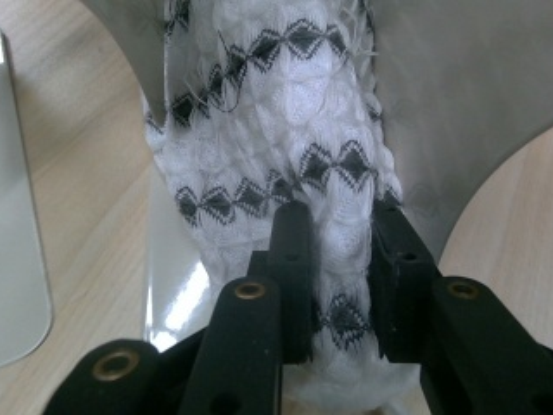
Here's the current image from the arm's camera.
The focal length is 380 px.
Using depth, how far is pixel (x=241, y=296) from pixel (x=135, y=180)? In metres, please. About 0.08 m.
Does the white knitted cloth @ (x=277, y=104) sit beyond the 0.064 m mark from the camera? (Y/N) Y.
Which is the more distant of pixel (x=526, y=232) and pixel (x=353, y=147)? Pixel (x=526, y=232).
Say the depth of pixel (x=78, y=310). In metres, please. About 0.12 m.
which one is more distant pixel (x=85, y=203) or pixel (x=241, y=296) Pixel (x=85, y=203).
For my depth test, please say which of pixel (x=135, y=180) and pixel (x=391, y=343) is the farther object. Pixel (x=135, y=180).
